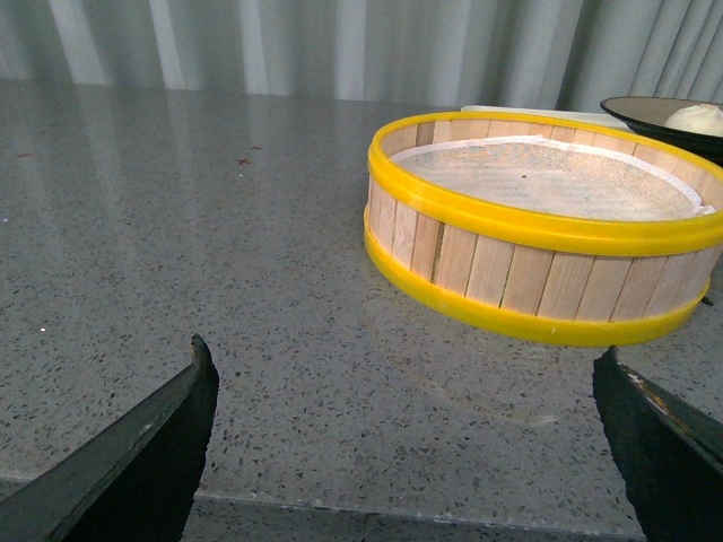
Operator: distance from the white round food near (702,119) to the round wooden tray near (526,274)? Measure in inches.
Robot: 12.4
